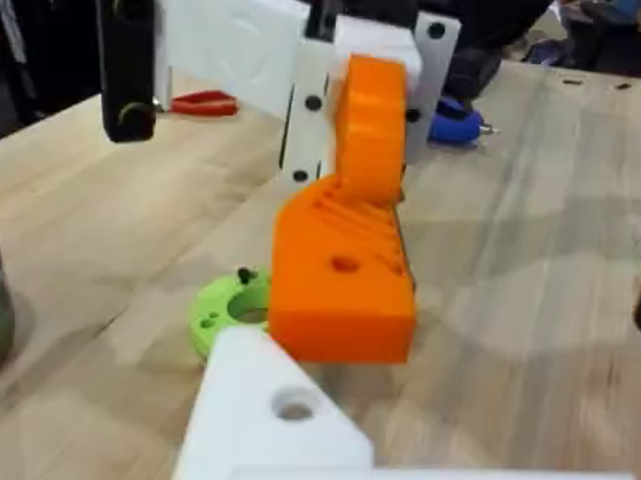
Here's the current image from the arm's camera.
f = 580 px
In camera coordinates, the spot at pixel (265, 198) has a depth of 569 millimeters.
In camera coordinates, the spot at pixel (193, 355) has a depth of 397 millimeters.
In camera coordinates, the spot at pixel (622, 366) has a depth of 375 millimeters.
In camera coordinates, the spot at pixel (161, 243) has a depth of 510 millimeters.
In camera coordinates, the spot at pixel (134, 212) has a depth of 554 millimeters.
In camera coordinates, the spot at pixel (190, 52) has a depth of 316 millimeters.
